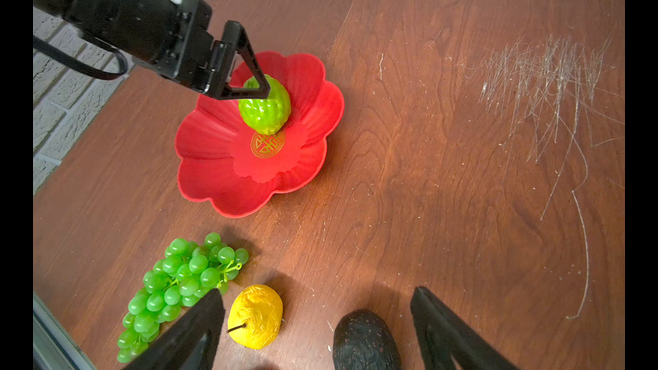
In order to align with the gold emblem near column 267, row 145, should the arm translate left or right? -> left
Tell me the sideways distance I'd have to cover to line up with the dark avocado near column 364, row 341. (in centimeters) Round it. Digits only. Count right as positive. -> +4
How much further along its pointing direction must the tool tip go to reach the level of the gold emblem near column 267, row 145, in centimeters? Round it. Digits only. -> 26
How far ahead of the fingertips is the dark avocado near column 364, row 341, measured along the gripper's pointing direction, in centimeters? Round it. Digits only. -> 3
